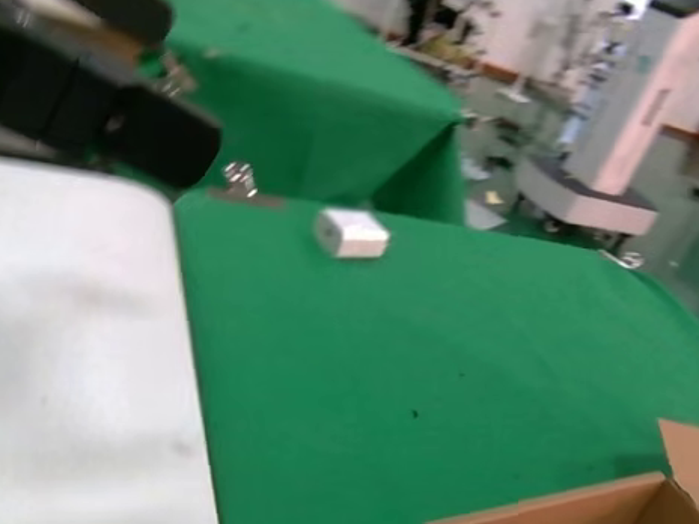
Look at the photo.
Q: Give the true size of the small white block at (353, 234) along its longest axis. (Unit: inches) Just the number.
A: 2.8
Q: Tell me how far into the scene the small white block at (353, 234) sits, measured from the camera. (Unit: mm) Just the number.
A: 542
